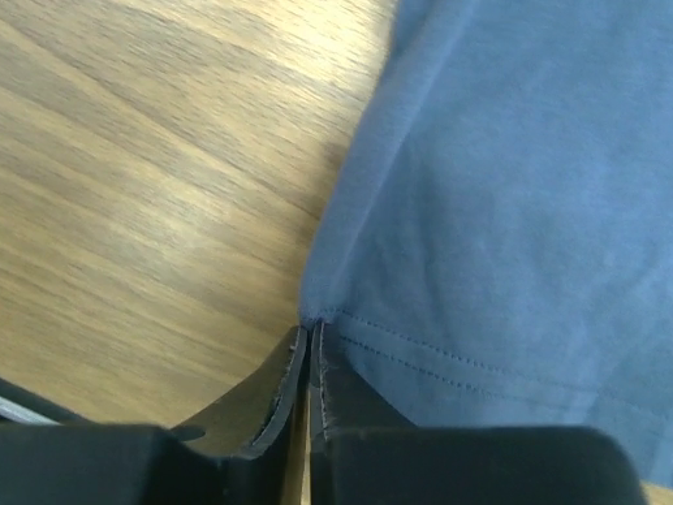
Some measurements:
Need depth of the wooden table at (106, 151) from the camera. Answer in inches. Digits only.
5.7

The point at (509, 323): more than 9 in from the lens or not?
Nope.

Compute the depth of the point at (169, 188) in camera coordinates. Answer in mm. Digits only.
148

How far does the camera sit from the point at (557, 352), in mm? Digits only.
155

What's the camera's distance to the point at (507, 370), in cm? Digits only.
15.7

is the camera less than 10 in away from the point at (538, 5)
Yep.

